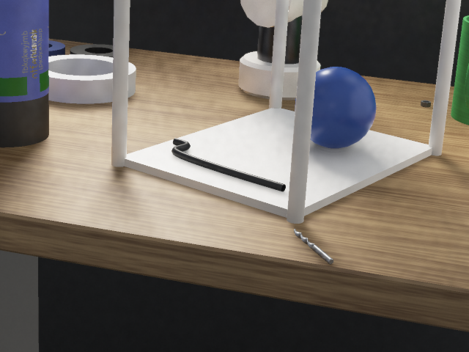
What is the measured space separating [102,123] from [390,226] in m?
0.326

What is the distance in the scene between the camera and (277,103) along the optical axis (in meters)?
1.024

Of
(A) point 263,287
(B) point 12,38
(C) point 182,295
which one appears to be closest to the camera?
(A) point 263,287

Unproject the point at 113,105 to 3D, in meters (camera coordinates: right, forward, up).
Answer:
(-0.097, 0.838, 0.057)

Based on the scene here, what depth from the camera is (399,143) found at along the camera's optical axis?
93.7 cm

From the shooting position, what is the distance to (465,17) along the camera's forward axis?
1.037 metres

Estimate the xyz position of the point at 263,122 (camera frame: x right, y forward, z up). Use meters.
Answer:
(0.027, 0.978, 0.051)

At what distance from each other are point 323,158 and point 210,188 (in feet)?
0.413

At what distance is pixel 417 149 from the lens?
3.022ft

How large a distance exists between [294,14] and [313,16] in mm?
357

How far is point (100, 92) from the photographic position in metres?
1.029

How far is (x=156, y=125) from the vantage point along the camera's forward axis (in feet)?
3.184

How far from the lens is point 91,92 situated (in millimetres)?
1026

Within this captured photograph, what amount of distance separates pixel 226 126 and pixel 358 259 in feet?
0.954

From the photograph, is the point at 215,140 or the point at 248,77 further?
the point at 248,77

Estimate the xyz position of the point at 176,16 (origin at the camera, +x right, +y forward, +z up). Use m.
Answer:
(-0.081, 1.460, 0.224)

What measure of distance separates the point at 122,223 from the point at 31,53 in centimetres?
20.9

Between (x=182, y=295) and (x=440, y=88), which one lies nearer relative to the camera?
(x=440, y=88)

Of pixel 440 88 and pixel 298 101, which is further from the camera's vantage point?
pixel 440 88

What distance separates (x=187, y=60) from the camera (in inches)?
48.43

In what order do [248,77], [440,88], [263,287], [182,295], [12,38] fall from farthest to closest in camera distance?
[182,295] → [248,77] → [440,88] → [12,38] → [263,287]

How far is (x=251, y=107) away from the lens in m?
1.049

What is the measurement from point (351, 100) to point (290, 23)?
22.5 centimetres
